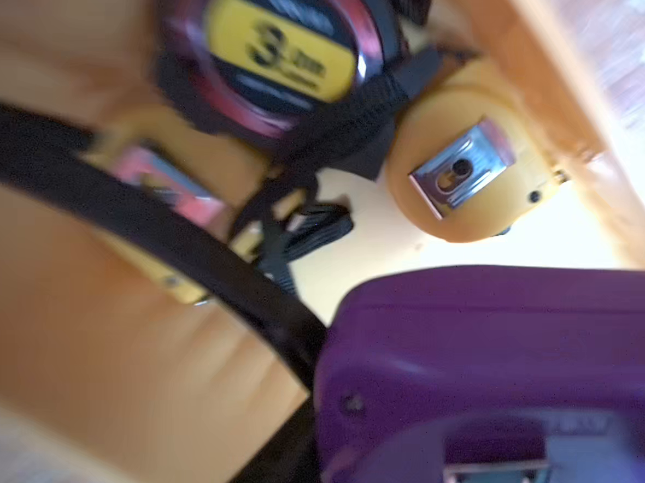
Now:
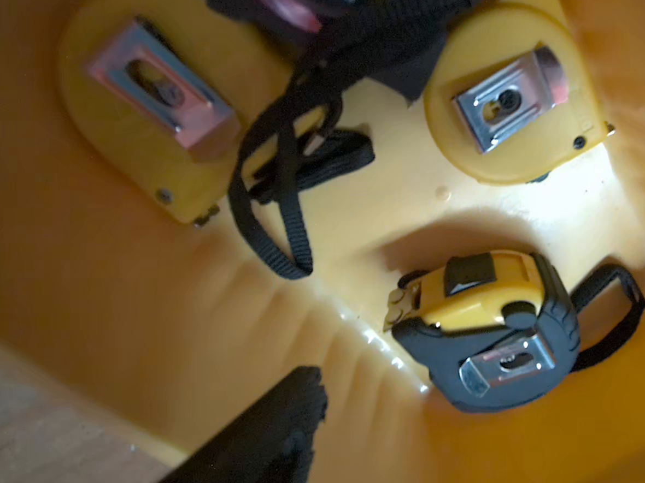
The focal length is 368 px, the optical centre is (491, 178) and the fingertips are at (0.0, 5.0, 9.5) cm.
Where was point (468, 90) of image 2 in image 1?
[422, 165]
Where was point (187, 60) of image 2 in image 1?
[182, 167]
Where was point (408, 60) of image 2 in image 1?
[361, 149]
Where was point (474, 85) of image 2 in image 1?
[427, 161]
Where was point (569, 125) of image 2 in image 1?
[523, 182]
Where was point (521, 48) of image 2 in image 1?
[466, 123]
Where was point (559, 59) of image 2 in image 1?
[503, 127]
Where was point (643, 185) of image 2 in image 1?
[610, 225]
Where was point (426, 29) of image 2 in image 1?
[372, 123]
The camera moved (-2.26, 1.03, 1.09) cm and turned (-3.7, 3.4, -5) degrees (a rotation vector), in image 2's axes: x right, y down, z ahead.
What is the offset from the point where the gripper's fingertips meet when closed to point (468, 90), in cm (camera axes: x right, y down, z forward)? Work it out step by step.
In image 1: (422, 165)
Lens distortion: small
Without the rotation = (422, 165) rotated by (3.7, -3.4, 5) degrees = (401, 134)
Shift in x = 401 - 468 = -67 px
Pixels from centre = 401 - 491 = -90 px
Depth = (focal length * move right - pixels from centre * move ahead) / shift = (368 * (-2.26) - (-90) * 1.09) / (-67) = (-831.68 - (-98.1)) / (-67) = -733.58 / (-67) = 10.9 cm
Right of the camera = (x - centre x) * depth / focal length = (468 - 491) * 10.9 / 368 = -0.7 cm
Down from the camera = (y - centre y) * depth / focal length = (90 - 178) * 10.9 / 368 = -2.6 cm
Offset = (right, down, depth) - fingertips = (-0.7, -2.6, 10.9) - (0.0, 5.0, 9.5) = (-0.7, -7.6, 1.4) cm
Between the fingers? no
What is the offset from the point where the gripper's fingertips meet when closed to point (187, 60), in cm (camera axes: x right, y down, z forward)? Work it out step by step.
In image 1: (182, 167)
Lens distortion: small, but non-square pixels can throw off triangulation
Depth by eye: about 9.7 cm
Right of the camera: about -8.0 cm
Down from the camera: about -2.9 cm
Offset = (right, down, depth) - fingertips = (-8.0, -2.9, 9.7) - (0.0, 5.0, 9.5) = (-8.0, -7.9, 0.2) cm
Between the fingers? no
